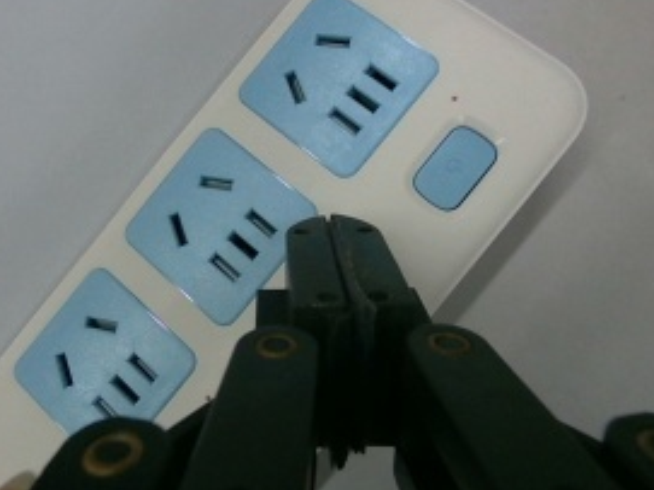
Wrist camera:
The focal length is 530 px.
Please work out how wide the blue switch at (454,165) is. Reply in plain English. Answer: The blue switch at (454,165) is roughly 1.1 centimeters across.
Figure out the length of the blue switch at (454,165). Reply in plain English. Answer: End to end, the blue switch at (454,165) spans about 1.8 centimeters.
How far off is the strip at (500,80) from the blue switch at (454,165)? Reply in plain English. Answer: The blue switch at (454,165) and the strip at (500,80) sit about 2.1 centimeters from each other.
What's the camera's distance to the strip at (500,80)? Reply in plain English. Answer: The strip at (500,80) lies at roughly 11.4 centimeters from the camera.
